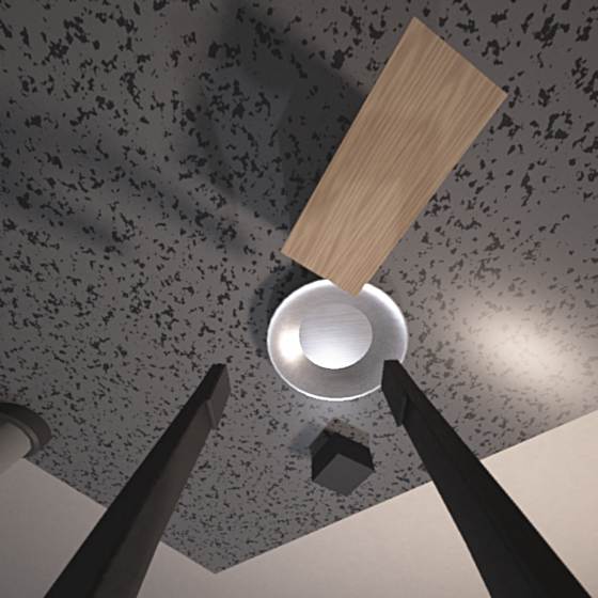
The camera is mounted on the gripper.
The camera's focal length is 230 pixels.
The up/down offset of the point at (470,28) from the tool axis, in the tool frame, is 0.229 m up.
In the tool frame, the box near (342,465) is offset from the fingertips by 0.050 m right, 0.198 m down and 0.066 m forward.
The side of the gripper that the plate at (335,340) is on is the right.
